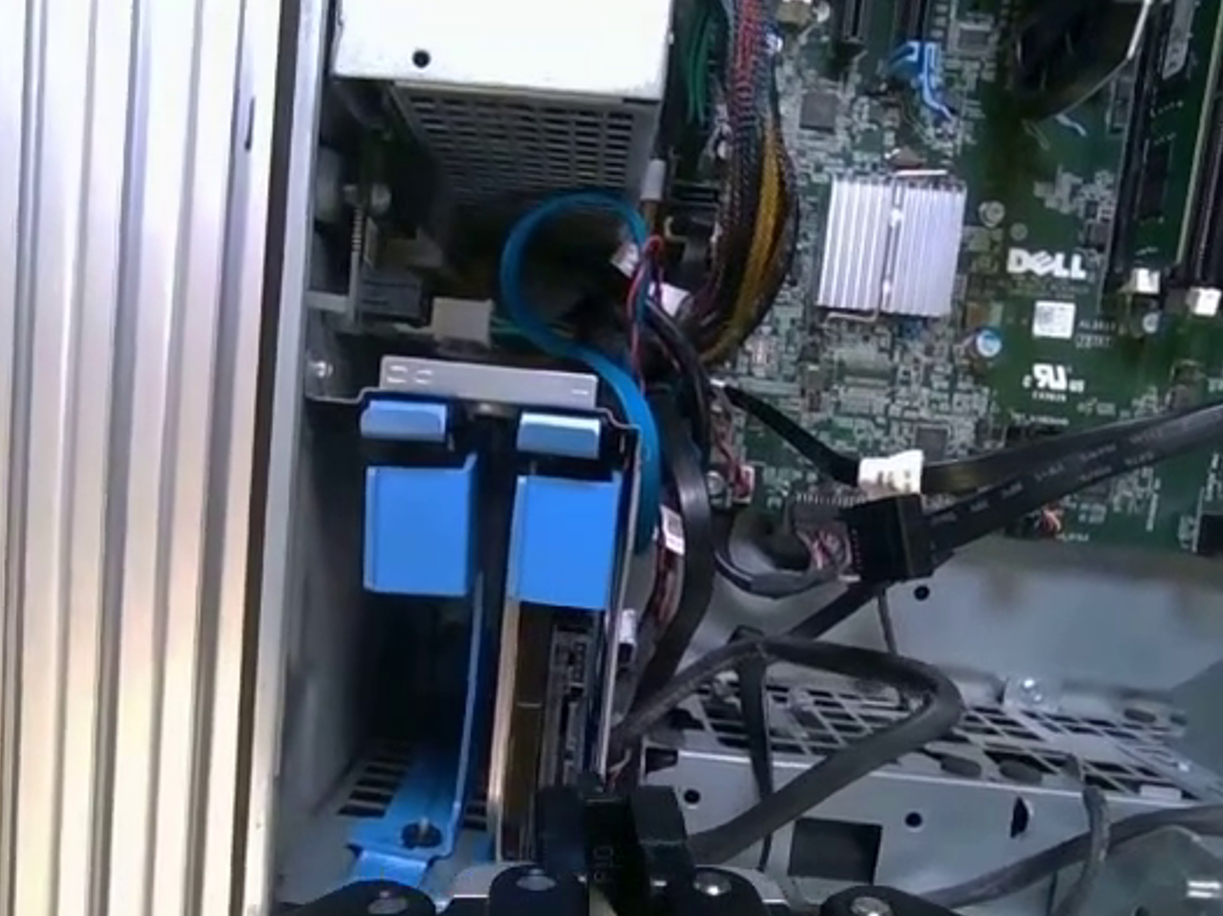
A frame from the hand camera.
### In this image, which is closer: the black connector at (888, 532) or the motherboard at (1070, 327)?
the black connector

### What's the grasp width for the black connector at (888, 532)? A rough figure will do. Write numbers in words.
twelve millimetres

### Estimate, in the real 3D scene, the distance from the motherboard at (1070, 327) to the black connector at (888, 532). A rough figure will do. Write numbers in words.
two hundred twelve millimetres

